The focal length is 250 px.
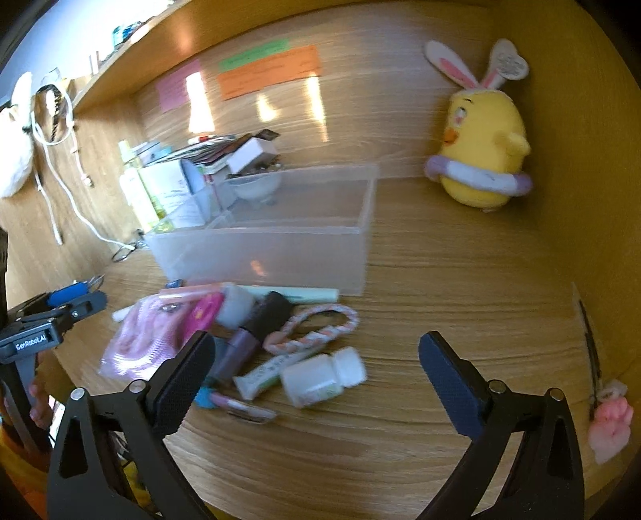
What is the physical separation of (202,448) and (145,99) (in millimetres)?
696

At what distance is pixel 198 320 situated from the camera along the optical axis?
0.19 m

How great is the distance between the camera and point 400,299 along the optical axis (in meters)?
0.21

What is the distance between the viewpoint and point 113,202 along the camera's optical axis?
41.1 centimetres

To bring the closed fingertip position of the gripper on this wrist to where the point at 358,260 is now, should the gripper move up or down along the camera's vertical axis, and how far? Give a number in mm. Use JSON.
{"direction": "up", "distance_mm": 41}

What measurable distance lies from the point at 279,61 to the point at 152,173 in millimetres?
309

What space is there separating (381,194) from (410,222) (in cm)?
10.2

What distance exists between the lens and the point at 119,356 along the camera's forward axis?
15.1 cm

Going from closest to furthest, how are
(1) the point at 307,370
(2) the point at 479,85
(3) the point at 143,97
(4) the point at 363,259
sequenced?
1. (1) the point at 307,370
2. (4) the point at 363,259
3. (2) the point at 479,85
4. (3) the point at 143,97

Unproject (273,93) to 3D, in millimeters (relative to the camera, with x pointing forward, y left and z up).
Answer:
(372, 77, 321)

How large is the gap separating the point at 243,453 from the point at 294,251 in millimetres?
160

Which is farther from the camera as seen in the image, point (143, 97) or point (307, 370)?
point (143, 97)

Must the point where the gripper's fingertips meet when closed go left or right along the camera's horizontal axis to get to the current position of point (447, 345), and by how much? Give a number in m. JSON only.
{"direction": "right", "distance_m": 0.052}

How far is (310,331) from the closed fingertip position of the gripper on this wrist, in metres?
0.07

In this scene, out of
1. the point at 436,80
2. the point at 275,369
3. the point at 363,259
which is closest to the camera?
the point at 275,369

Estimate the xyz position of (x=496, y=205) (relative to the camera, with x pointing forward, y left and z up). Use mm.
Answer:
(262, -243, 82)

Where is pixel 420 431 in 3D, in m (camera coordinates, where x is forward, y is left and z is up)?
(0.117, -0.065, -0.102)

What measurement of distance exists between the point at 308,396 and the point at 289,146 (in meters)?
0.43

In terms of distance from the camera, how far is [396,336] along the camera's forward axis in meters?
0.18

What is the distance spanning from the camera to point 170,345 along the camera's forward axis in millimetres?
172

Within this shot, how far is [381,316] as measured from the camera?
19.7cm

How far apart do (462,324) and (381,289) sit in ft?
0.27

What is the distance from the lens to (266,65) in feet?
1.10

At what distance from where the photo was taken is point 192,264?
0.848 ft

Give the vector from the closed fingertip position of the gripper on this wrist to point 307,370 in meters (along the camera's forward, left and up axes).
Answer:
(0.013, 0.006, -0.027)

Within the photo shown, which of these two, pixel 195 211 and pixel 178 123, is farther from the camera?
pixel 178 123
